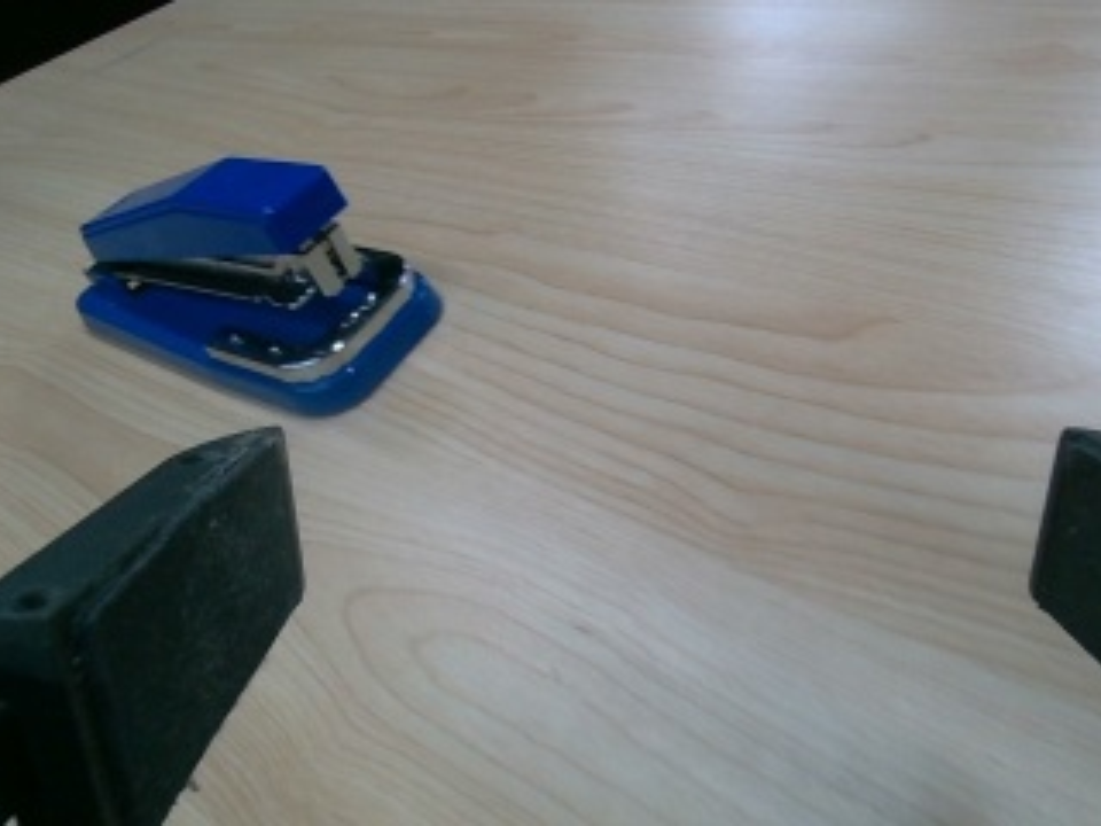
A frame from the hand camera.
1. The length of the blue plastic stapler @ (x=239, y=290) is what?
10.6 cm
